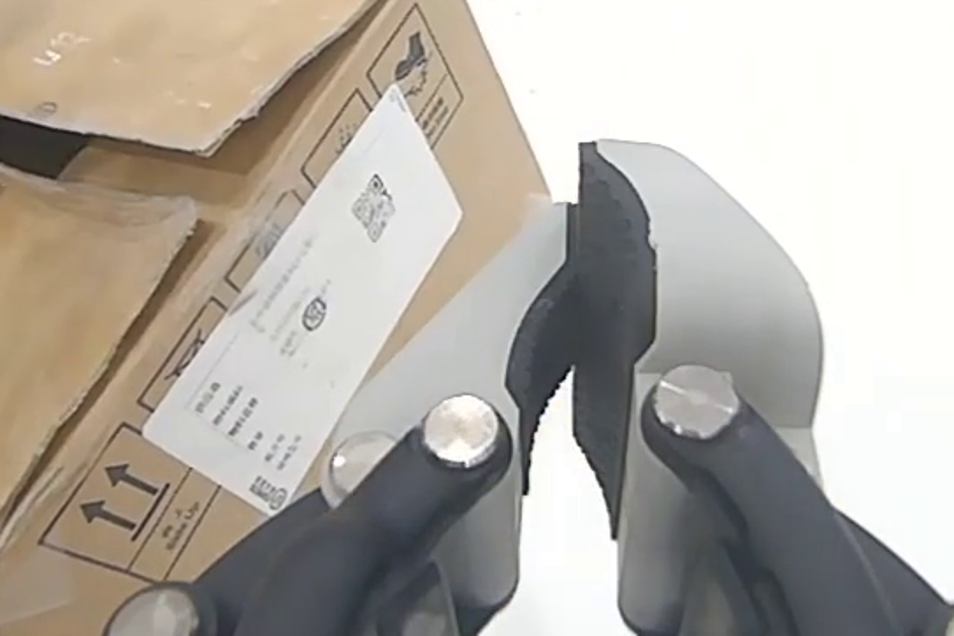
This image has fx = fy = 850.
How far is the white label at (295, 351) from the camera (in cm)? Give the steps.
Actual size: about 12.6 cm
Endpoints: (207, 476), (433, 159)
Size in the image = sqrt((433 - 207)^2 + (476 - 159)^2) = 389 px
Depth = focal length * actual size / size in the image = 850 * 12.6 / 389 = 27.5 cm
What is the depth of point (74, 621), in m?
0.21
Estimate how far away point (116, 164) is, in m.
0.26
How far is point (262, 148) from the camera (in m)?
0.24
